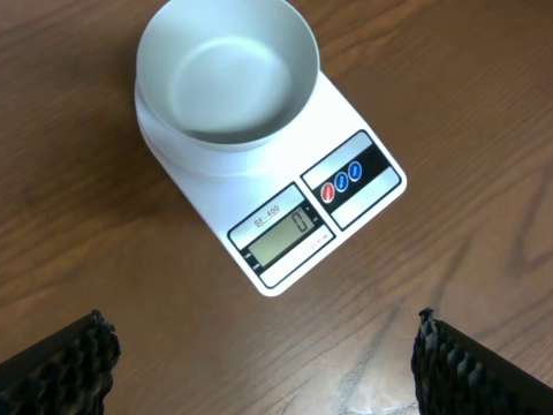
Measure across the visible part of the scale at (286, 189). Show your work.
Actual size: about 13.4 cm
Opposite edges: (177, 184), (322, 73)
Size in the image = sqrt((322 - 177)^2 + (184 - 73)^2) = 183 px
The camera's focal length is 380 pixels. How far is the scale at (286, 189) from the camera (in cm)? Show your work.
Depth = focal length * actual size / size in the image = 380 * 13.4 / 183 = 27.8 cm
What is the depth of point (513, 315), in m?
0.303
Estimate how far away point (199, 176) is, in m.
0.289
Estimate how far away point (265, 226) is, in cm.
29.0
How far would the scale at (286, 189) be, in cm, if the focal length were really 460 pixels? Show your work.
Depth = focal length * actual size / size in the image = 460 * 13.4 / 183 = 33.7 cm
